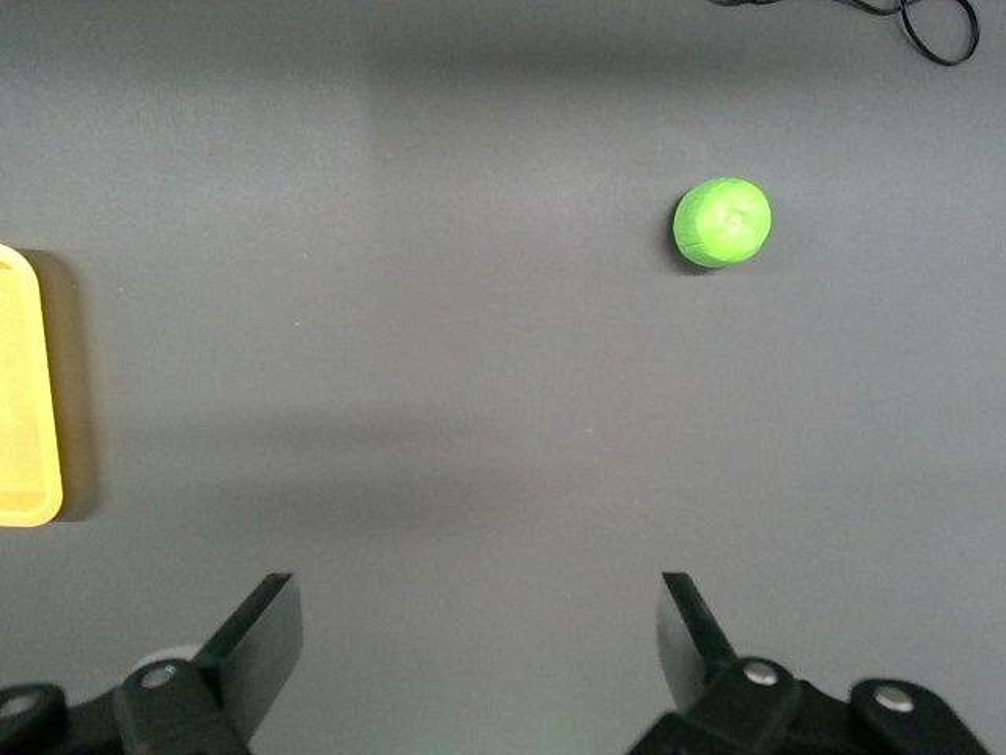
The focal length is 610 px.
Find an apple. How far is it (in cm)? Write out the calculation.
Pixel: (723, 222)
Edge pixels: (671, 223), (771, 223)
Apparent size = 771 - 671 = 100 px
Physical size ≈ 7.8 cm
Depth = focal length * physical size / apparent size = 610 * 7.8 / 100 = 47.6 cm
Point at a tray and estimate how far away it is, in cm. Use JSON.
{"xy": [29, 392], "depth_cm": 57.2}
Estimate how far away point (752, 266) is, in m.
0.546
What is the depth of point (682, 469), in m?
0.585
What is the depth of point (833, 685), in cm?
63.3
